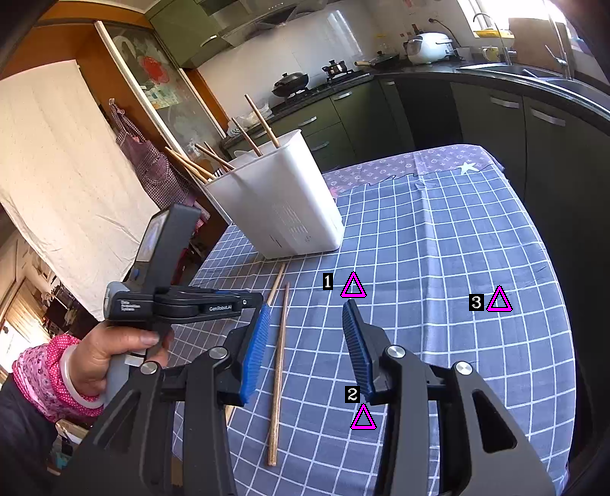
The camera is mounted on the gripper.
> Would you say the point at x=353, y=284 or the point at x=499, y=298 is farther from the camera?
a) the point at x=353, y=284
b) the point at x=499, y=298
a
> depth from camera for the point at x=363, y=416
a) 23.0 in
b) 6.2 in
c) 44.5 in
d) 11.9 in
b
